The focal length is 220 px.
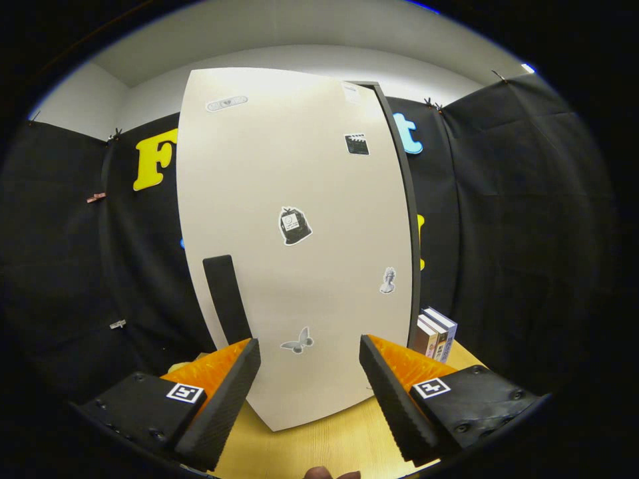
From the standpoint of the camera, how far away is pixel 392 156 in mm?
346

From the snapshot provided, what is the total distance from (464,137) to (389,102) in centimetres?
44.9

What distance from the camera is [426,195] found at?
938 millimetres

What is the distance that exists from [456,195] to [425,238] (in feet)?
1.10

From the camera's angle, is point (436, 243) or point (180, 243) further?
point (436, 243)

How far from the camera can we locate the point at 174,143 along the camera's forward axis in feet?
2.38

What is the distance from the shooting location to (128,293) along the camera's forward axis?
682 mm

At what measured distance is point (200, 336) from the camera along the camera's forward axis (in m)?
0.75

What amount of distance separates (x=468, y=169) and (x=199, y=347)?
63.93 inches

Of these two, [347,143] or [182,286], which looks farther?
[182,286]

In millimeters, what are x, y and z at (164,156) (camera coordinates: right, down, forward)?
(-671, -432, 717)

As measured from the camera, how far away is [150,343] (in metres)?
0.70

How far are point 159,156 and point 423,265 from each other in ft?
4.43

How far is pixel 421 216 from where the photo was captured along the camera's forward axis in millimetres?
939

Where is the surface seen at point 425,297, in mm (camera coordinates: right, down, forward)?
(531, 326, 965)

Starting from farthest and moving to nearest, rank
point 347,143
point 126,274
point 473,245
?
point 473,245 → point 126,274 → point 347,143

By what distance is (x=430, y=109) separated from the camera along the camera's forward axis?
92.8 cm
